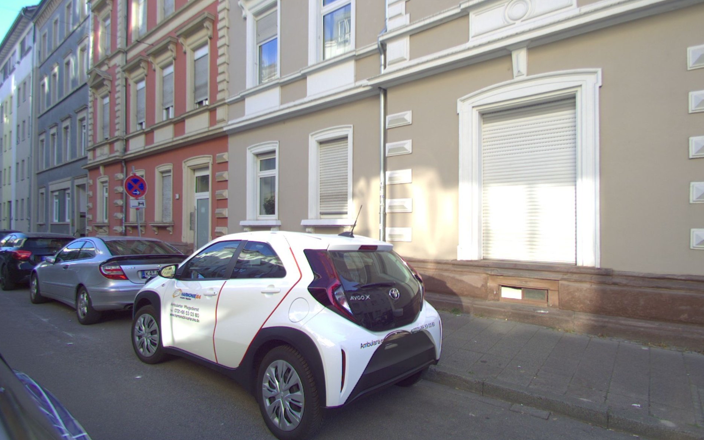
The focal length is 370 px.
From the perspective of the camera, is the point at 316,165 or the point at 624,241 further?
the point at 316,165

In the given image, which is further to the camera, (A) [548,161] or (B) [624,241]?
(A) [548,161]

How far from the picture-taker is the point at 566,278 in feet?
17.1

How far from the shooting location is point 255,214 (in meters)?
10.2

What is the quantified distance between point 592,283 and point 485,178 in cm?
218

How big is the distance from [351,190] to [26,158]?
28.6 metres

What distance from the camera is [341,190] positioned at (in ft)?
27.5

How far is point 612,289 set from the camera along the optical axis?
16.0 ft

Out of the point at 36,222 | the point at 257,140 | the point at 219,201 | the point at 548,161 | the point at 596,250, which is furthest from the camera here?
the point at 36,222

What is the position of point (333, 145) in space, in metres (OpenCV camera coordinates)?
(-0.44, -1.67, 8.57)

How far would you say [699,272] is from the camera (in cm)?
452

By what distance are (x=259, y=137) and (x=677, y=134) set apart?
8444 mm

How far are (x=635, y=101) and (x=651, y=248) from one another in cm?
184

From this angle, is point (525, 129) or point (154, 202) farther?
point (154, 202)

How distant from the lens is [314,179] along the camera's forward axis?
8707 millimetres

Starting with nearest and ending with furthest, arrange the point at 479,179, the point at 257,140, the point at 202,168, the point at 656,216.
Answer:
the point at 656,216, the point at 479,179, the point at 257,140, the point at 202,168

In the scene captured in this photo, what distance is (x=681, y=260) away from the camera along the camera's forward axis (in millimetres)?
4609

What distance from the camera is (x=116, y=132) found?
50.8ft

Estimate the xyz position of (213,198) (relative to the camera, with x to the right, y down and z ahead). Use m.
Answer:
(-4.20, -0.62, 11.19)

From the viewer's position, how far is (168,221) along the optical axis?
1332 centimetres

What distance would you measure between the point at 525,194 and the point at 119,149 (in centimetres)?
1575

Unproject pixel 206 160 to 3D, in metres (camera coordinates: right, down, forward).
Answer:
(-4.57, -1.83, 11.55)

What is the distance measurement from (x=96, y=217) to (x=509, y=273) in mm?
17982
